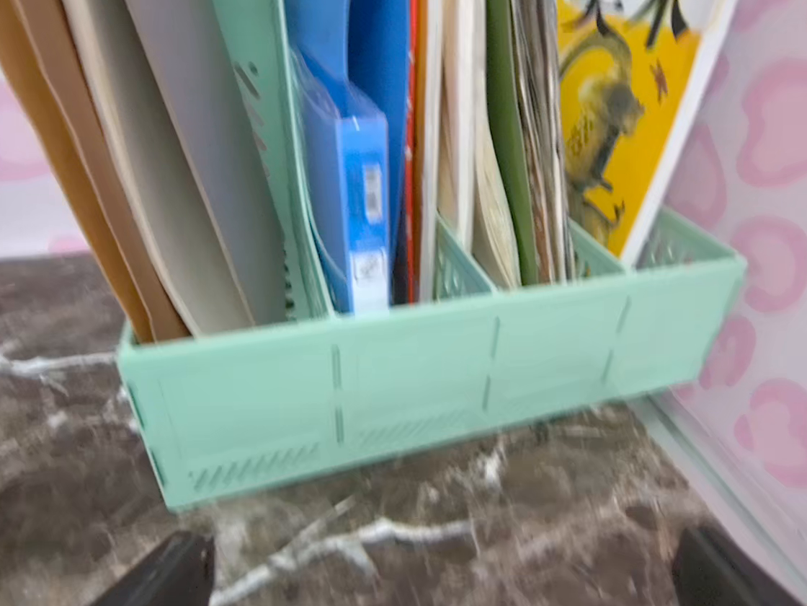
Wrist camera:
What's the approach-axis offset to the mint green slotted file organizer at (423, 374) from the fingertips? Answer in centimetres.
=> 13.4 centimetres.
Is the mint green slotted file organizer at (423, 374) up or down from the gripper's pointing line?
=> Down.
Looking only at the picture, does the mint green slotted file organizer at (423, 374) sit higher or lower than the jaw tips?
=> Higher.
